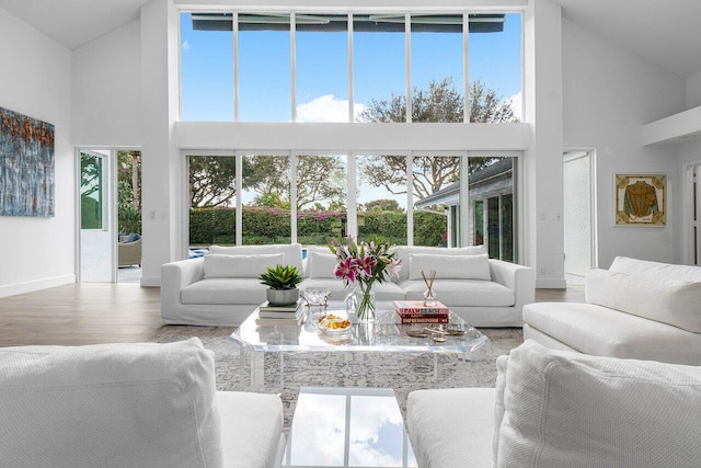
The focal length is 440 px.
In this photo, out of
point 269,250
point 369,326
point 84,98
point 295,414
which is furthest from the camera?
point 84,98

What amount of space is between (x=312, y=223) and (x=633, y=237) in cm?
516

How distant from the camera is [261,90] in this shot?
7168 mm

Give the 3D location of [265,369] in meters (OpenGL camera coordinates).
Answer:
(-0.56, -0.89, -2.90)

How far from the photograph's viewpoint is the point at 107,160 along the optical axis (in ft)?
24.1

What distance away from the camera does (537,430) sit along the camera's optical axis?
634 mm

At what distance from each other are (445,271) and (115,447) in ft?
12.6

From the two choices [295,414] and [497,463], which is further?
[295,414]

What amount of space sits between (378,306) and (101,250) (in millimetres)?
5912

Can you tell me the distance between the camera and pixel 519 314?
3906 mm

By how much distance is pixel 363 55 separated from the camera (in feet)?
23.8

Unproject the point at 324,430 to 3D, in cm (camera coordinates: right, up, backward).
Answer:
(-10, -74, -166)

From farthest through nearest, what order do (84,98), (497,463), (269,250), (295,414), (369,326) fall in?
(84,98) → (269,250) → (369,326) → (295,414) → (497,463)

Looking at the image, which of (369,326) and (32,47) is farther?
(32,47)

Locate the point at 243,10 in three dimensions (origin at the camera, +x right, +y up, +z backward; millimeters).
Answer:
(-1707, 3571, -7039)

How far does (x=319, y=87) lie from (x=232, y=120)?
4.93ft

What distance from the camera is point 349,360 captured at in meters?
3.09

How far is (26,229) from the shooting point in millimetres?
6125

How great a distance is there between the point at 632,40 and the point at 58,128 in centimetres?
893

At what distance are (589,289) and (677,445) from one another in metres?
2.77

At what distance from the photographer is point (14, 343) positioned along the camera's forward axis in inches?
137

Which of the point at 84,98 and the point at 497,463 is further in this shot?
the point at 84,98

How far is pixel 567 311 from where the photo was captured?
2846 millimetres
